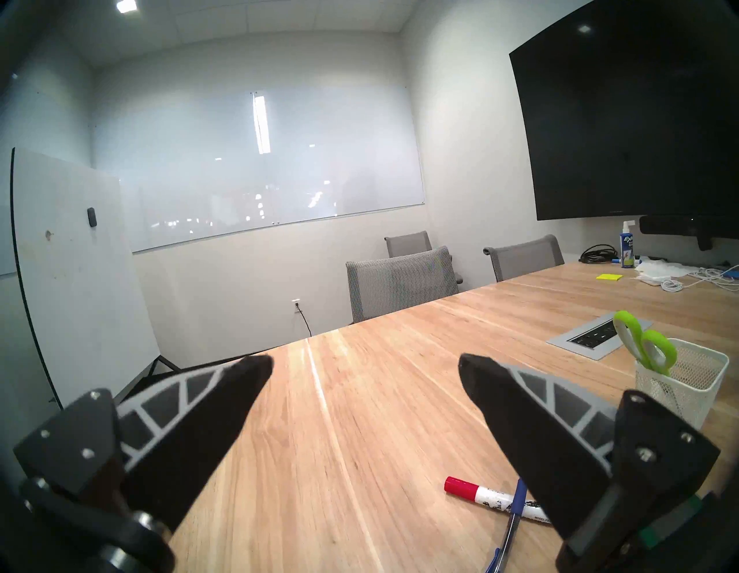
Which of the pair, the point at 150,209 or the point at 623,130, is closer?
the point at 623,130

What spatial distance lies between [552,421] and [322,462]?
371 mm

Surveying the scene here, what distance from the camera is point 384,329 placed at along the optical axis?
2.679 ft

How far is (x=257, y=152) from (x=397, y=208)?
1.379 metres

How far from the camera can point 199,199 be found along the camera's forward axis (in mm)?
2237

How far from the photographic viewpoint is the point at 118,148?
197.1cm

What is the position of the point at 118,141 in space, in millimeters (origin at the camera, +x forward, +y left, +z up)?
(1960, 2146, 1231)

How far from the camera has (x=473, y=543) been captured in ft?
0.698

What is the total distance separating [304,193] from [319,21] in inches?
63.61

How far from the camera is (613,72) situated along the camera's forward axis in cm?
84.0

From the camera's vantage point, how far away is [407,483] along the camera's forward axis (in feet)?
0.987

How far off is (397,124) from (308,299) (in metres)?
1.897

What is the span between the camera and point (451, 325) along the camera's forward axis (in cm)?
75.6

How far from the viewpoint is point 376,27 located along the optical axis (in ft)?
7.863

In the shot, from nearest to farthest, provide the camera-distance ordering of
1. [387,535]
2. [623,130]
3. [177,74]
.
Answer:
[387,535]
[623,130]
[177,74]

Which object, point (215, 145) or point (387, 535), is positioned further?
point (215, 145)

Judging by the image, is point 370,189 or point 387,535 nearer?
point 387,535

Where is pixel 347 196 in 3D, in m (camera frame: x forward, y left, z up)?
(2.586, 0.192, 0.820)

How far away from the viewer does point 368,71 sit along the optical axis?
250.4 cm

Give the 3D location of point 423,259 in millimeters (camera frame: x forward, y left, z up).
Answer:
(1189, -236, 106)

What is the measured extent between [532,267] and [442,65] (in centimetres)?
186.8

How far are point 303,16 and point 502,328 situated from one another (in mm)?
2980

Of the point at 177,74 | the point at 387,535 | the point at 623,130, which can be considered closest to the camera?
the point at 387,535
